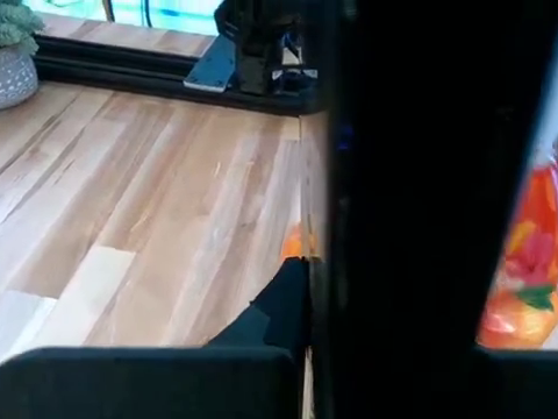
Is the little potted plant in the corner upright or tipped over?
Upright
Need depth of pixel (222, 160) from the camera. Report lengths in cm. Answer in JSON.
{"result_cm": 41.1}
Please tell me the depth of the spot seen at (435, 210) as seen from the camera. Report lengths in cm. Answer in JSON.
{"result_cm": 4.7}
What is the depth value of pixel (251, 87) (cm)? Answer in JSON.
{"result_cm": 44.2}
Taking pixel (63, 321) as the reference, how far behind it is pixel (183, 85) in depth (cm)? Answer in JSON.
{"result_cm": 19.0}
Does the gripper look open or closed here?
I can't tell for sure, because large dark parts block much of the view.
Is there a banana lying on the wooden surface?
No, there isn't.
